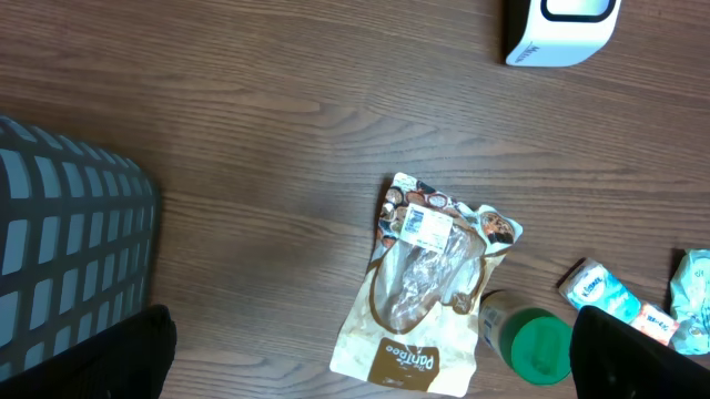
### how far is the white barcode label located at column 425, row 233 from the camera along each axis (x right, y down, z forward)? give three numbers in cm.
(7.0, 3.3, 36.9)

